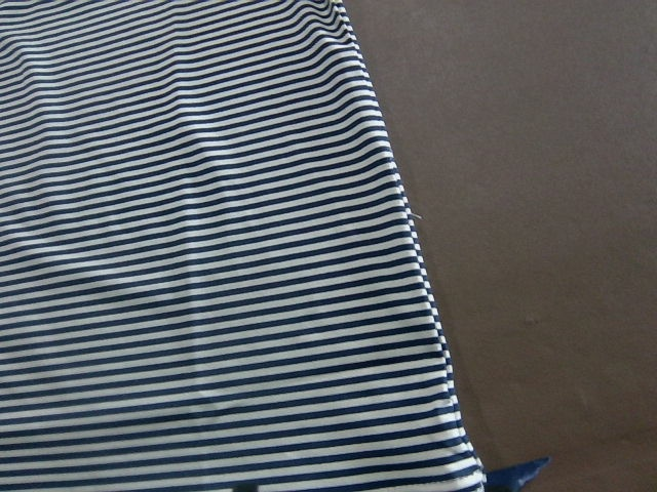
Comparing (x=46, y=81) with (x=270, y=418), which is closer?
(x=270, y=418)

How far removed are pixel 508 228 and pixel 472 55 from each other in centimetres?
9.7

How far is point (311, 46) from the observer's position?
0.271 meters

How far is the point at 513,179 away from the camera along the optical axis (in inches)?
9.00

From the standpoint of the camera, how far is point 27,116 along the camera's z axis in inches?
11.88

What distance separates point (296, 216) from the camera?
0.798 feet

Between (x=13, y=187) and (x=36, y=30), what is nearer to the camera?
(x=13, y=187)

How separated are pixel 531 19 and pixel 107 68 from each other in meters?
0.252

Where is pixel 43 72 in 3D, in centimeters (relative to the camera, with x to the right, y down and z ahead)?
(-18.7, -11.3, 30.8)

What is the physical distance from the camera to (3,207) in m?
0.285

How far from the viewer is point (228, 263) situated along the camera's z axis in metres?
0.244

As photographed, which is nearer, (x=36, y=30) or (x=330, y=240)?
(x=330, y=240)

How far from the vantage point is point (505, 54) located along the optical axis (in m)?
0.248

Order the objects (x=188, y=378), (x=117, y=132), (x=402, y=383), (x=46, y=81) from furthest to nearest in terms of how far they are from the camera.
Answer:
1. (x=46, y=81)
2. (x=117, y=132)
3. (x=188, y=378)
4. (x=402, y=383)

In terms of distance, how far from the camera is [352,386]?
21.3 cm

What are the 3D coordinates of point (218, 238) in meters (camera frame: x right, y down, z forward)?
(-0.059, -0.003, 0.249)

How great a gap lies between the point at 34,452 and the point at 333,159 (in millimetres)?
210

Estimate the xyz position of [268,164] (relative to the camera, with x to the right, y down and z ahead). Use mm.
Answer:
(-33, -43, 256)

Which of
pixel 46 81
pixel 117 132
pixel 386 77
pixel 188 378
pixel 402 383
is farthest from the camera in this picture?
pixel 46 81

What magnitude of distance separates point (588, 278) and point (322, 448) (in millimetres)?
139

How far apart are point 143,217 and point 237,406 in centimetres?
11.6

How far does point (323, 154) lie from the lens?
0.821 feet

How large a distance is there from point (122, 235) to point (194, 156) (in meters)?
0.059
